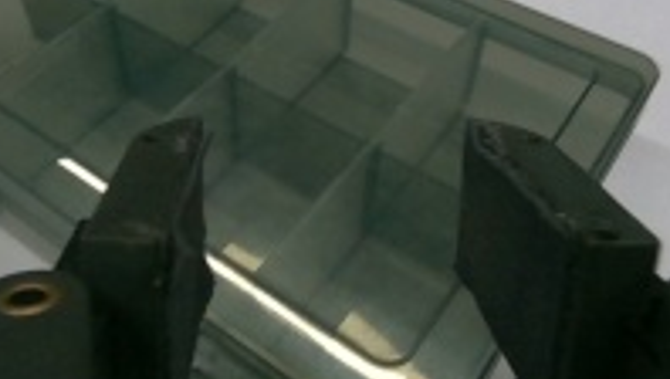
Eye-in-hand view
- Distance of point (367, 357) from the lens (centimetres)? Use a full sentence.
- In this image, the depth of point (367, 357) is roughly 14.6 cm.
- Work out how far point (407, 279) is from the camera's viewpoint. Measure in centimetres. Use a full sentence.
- In this image, the depth of point (407, 279) is roughly 21.2 cm.
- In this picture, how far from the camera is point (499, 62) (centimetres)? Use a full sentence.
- Point (499, 62) has a depth from the camera of 22.9 cm.
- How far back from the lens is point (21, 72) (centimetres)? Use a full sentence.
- In this image, the depth of point (21, 72) is roughly 20.4 cm.
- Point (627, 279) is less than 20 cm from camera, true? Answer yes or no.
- yes
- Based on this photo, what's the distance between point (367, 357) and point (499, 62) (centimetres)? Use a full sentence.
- In the real scene, point (367, 357) and point (499, 62) are separated by 11.8 cm, point to point.
